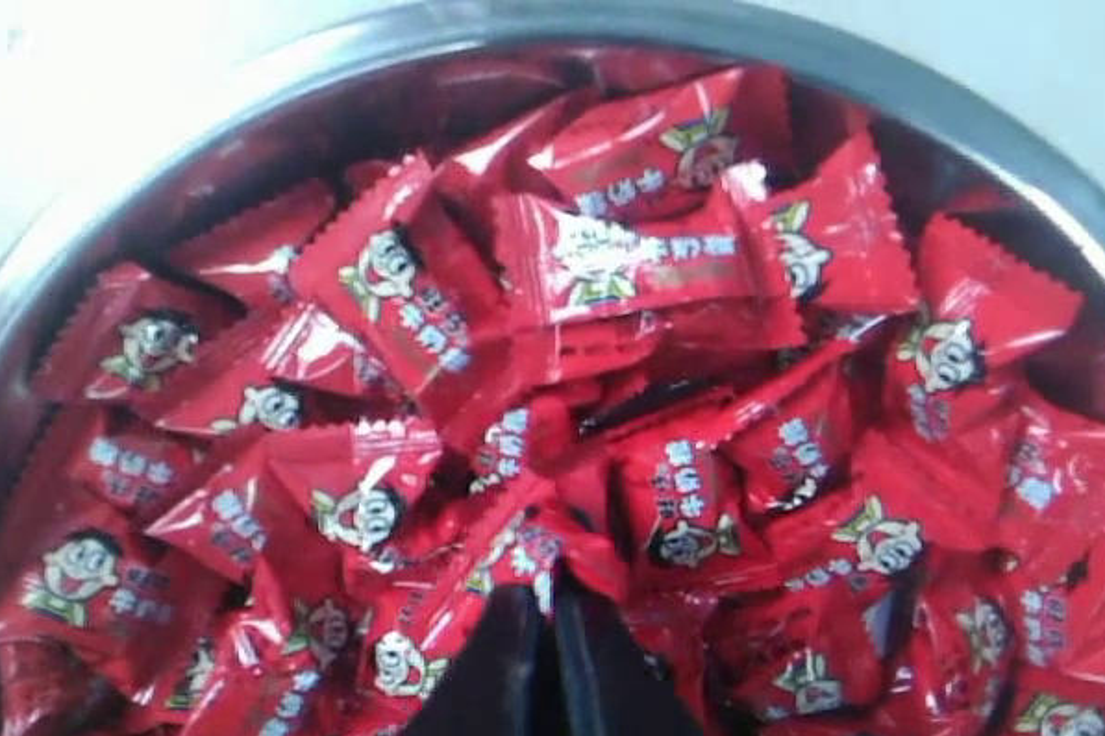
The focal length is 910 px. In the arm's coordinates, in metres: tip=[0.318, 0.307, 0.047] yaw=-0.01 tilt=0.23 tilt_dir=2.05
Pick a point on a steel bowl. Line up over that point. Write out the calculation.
Steel bowl: at (397, 78)
Where the gripper would land: (568, 563)
Gap right in the image ≈ -0.028 m
Gap up in the image ≈ 0.078 m
Image right, in the arm's axes = (cos(yaw), sin(yaw)) = (cos(-0.01), sin(-0.01)) = (1.000, -0.010)
Image up, in the arm's axes = (-sin(yaw), cos(yaw)) = (0.010, 1.000)
Move = gap right × image right + gap up × image up = -0.028 × (1.000, -0.010) + 0.078 × (0.010, 1.000) = (-0.027, 0.078) m
New position = tip + move = (0.318, 0.307) + (-0.027, 0.078) = (0.291, 0.385) m
Distance to move = √((-0.027)² + 0.078²) = 0.083 m
Lined up already (within 0.02 m)? 0.083 ≥ 0.02, so no
